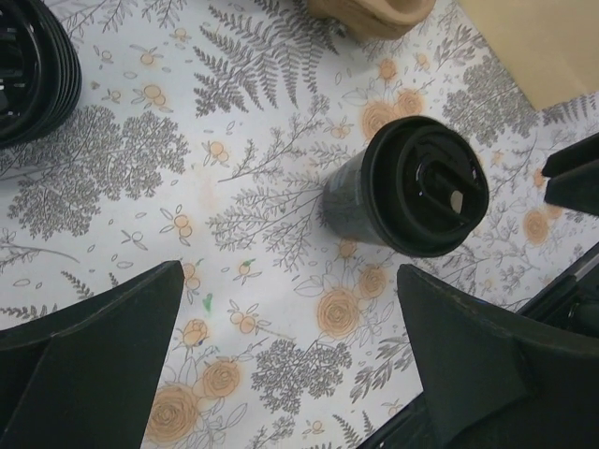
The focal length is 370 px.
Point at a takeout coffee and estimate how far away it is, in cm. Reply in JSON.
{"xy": [412, 187], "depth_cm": 21.4}
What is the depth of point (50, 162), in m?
0.24
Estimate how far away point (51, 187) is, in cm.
23.8
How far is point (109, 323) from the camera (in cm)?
9.1
